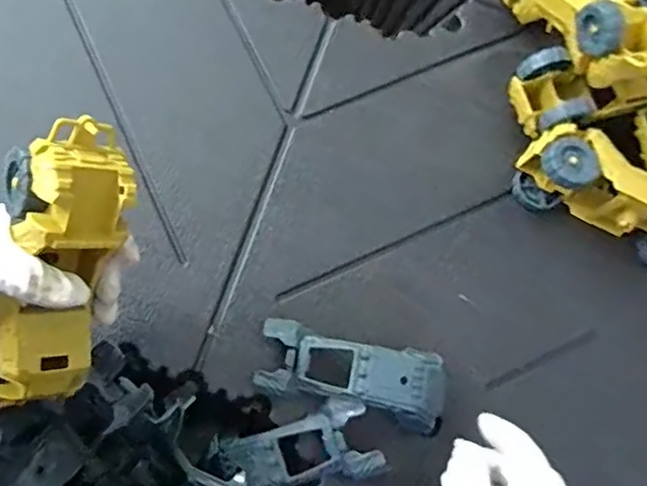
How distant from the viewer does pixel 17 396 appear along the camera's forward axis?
0.335 m

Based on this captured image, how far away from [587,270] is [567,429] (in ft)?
0.421

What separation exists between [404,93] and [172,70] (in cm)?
20.4

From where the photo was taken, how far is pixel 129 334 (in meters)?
0.449

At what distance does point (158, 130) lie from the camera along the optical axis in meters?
0.501

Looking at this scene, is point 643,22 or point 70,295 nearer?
point 70,295

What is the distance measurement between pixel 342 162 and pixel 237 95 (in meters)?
0.108

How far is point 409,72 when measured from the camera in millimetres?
549

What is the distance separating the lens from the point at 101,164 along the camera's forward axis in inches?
12.17

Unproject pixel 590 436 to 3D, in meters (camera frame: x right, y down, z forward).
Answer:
(0.203, 0.149, 0.506)

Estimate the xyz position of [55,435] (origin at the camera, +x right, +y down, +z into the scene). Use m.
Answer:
(-0.200, 0.144, 0.432)

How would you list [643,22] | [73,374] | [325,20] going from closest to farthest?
1. [73,374]
2. [643,22]
3. [325,20]

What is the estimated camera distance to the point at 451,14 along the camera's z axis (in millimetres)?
583

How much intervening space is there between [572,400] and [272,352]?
0.240m

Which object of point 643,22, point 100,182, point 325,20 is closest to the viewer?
point 100,182

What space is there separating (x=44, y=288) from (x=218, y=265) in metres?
0.185

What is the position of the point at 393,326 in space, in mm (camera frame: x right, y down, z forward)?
(53, 66, 491)

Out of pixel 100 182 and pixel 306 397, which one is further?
pixel 306 397

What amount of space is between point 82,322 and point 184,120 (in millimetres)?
219

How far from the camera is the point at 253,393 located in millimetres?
454

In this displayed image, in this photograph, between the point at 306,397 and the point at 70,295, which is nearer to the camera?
the point at 70,295

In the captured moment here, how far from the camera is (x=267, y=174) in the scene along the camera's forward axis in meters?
0.502

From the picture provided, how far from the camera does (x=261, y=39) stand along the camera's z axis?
20.91 inches
